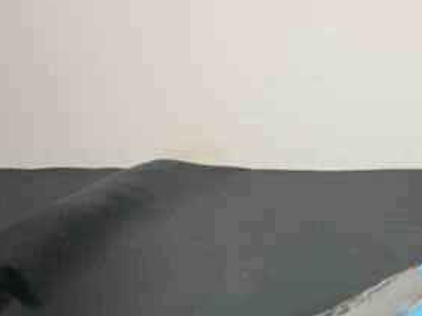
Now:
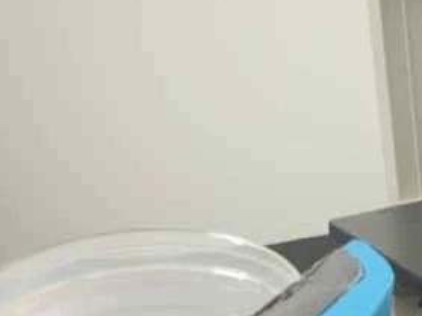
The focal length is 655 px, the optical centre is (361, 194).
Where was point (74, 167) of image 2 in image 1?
[176, 60]
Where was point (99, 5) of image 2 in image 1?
out of view
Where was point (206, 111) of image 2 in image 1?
[320, 18]
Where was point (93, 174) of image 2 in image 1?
[193, 71]
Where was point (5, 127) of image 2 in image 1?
[110, 7]
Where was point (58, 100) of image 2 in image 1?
out of view
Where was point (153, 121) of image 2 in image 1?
[263, 22]
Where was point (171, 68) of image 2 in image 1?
out of view
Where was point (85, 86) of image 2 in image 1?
out of view
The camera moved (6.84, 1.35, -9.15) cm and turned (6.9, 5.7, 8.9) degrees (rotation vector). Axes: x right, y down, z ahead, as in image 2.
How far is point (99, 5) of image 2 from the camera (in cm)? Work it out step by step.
In image 1: out of view, so can't triangulate
Depth ≈ 108.6 cm
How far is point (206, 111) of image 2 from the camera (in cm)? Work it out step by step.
In image 1: (320, 18)
Lens distortion: small
Corrected for the turn = (320, 18) rotated by (-6.9, -5.7, -8.9) degrees = (235, 112)
Shift in x = 235 − 206 = 29 px
Pixels from centre = 235 − 361 = -126 px
Depth = (focal length × move right − pixels from centre × move ahead) ÷ shift = (655 × 6.84 − (-126) × (-9.15)) ÷ 29 = (4480.2 − 1152.9) ÷ 29 = 3327.3 ÷ 29 = 114.7 cm
